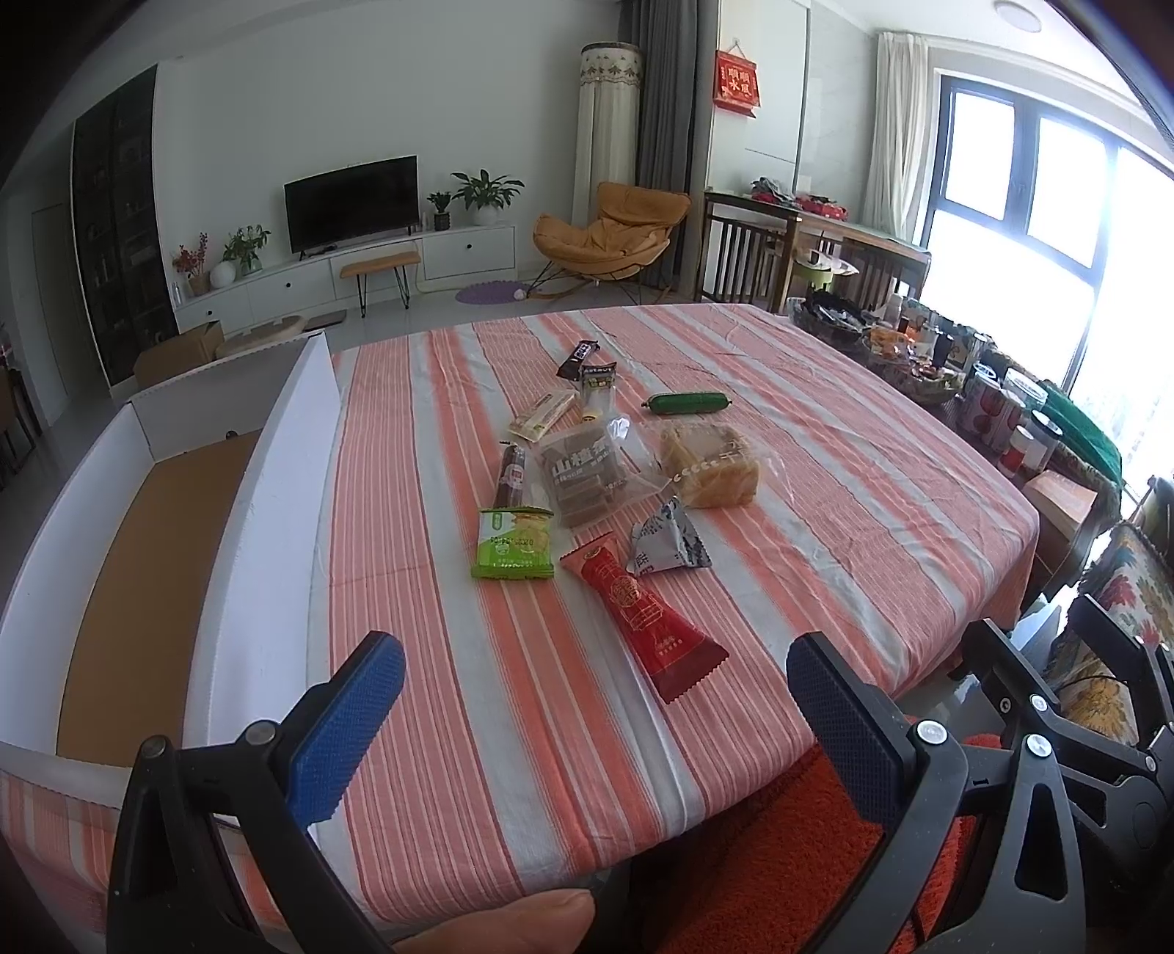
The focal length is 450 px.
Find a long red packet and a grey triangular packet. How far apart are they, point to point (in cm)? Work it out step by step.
Long red packet: at (642, 615), depth ≈ 25.3 cm
Grey triangular packet: at (666, 545), depth ≈ 30.6 cm
Difference across the image ≈ 4.2 cm
Depth difference = 30.6 − 25.3 = 5.3 cm
Total distance = √(difference across the image² + depth difference²) = √(4.2² + 5.3²) = 6.8 cm
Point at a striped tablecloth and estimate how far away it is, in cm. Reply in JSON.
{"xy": [843, 456], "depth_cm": 45.2}
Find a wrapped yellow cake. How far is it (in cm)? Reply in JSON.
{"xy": [706, 464], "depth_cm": 34.3}
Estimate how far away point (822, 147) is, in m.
2.08
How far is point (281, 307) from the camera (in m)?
2.13
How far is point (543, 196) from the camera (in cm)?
250.5
